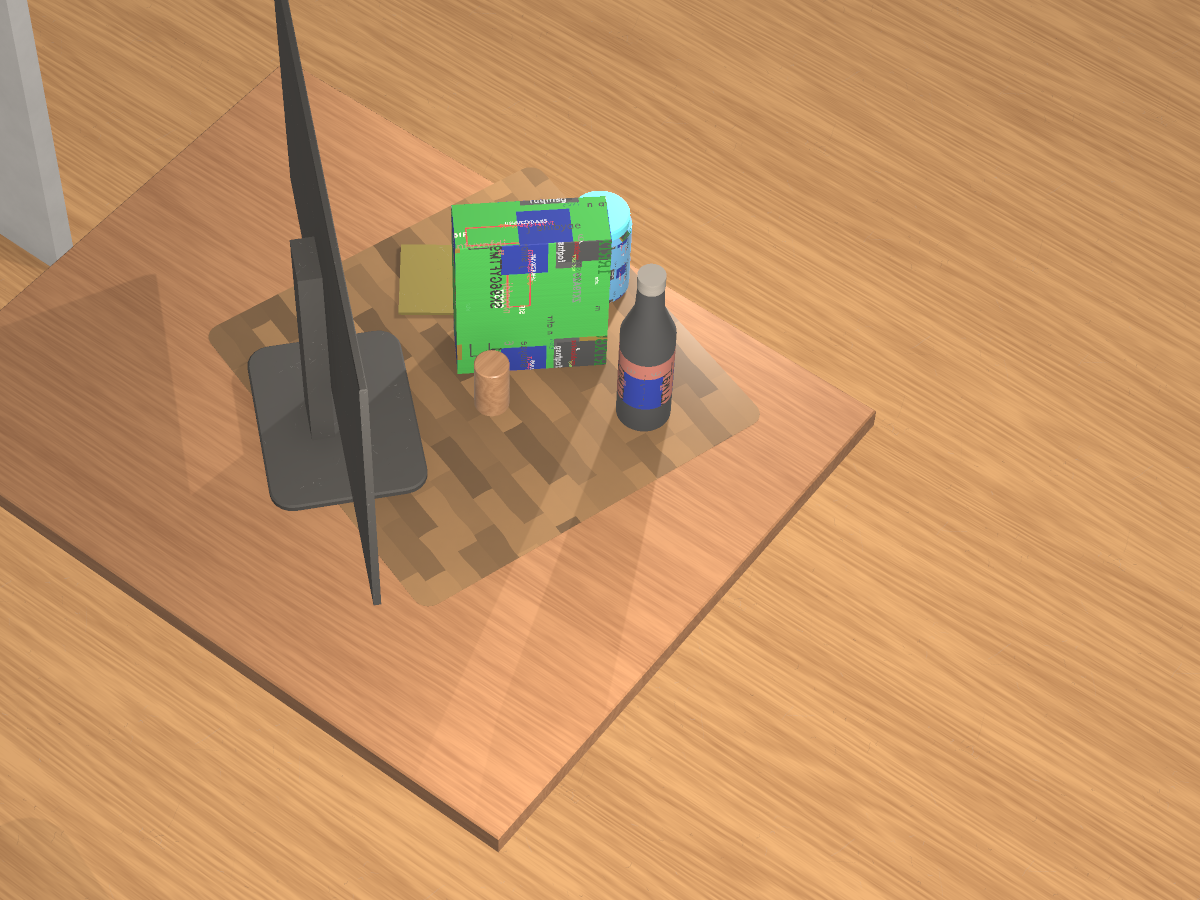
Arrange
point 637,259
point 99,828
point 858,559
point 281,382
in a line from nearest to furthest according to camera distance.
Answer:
point 281,382 < point 99,828 < point 858,559 < point 637,259

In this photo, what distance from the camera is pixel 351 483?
2.975 meters

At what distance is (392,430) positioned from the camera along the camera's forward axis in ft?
10.264

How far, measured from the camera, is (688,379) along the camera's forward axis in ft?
10.474

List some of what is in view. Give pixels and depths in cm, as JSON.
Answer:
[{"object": "monitor", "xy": [327, 367], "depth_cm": 302.1}, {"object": "bottle", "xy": [646, 355], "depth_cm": 304.0}]

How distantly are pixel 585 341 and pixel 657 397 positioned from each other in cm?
11.6

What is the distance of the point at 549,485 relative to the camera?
3.104 meters

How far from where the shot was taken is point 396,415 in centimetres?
314.0

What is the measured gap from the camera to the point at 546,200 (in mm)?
3057

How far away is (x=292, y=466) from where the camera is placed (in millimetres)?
3097

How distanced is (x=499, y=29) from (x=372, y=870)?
1.489 meters

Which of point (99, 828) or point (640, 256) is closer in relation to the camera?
point (99, 828)

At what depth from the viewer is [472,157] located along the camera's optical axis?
441.1 cm

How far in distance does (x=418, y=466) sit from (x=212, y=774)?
84.3cm

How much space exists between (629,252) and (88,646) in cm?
109.6

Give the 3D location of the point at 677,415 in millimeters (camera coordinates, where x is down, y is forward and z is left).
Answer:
(-38, 3163, -85)

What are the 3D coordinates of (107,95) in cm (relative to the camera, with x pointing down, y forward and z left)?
(-54.6, 446.6, 75.8)

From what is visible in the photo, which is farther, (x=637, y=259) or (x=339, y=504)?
(x=637, y=259)
